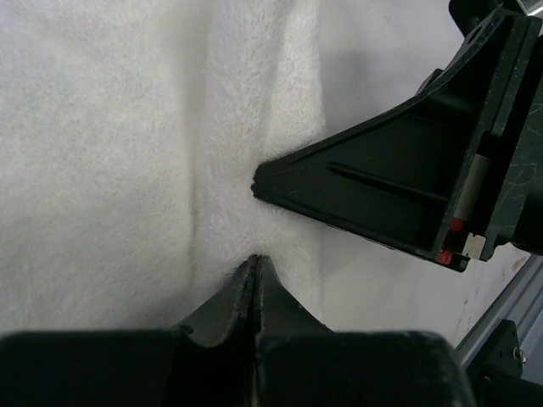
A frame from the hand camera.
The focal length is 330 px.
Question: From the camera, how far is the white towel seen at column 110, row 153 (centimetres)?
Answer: Close to 13.5 centimetres.

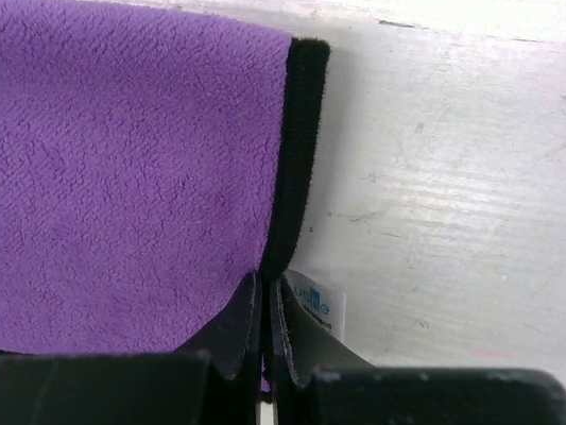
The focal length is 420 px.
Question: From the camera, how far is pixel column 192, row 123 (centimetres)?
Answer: Close to 12.9 centimetres.

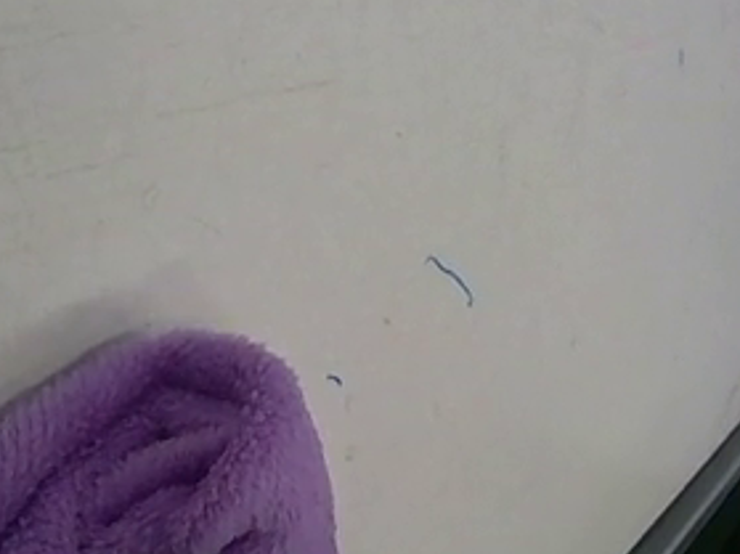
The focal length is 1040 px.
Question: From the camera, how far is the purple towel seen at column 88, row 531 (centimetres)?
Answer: Close to 13.1 centimetres.

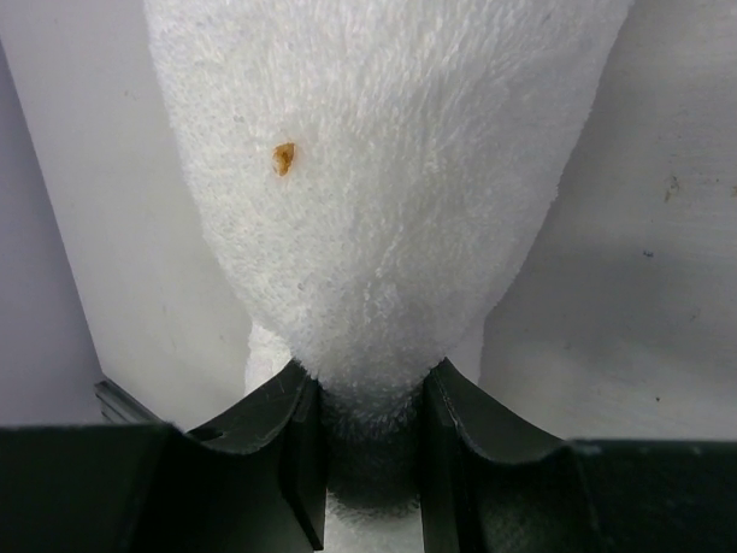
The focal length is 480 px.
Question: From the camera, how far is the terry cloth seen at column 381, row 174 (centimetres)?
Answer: Close to 8.0 centimetres.

